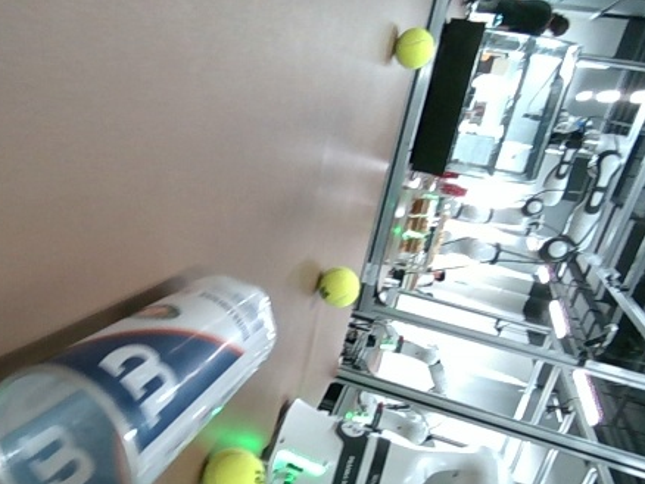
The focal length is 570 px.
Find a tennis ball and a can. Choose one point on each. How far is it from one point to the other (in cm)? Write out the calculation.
Tennis ball: at (233, 477), depth ≈ 57.9 cm
Can: at (86, 425), depth ≈ 22.8 cm
Gap in the image plane ≈ 12.3 cm
Depth gap = 57.9 − 22.8 = 35.1 cm
Straight-line distance = √(gap in the image plane² + depth gap²) = √(12.3² + 35.1²) = 37.2 cm
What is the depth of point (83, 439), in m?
0.23
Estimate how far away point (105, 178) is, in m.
0.28
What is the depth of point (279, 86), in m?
0.48
